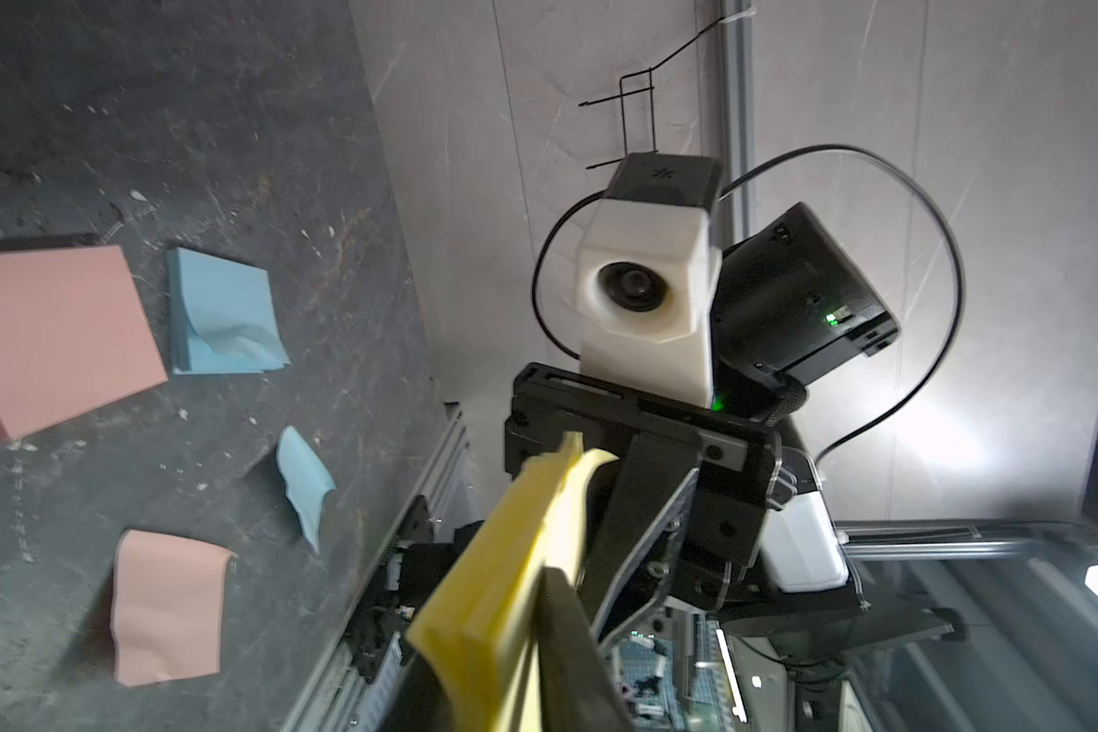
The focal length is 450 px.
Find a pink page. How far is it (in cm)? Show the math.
Pixel: (167, 596)
Edges: (113, 606), (221, 618)
Span in pixels = √((221 − 113)² + (618 − 606)²) = 109 px
Actual span ≈ 6.7 cm
Distance = focal length × actual span ÷ span in pixels = 450 × 6.7 ÷ 109 = 27.7 cm
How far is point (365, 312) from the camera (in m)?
0.534
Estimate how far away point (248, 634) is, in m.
0.322
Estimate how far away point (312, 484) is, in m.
0.397
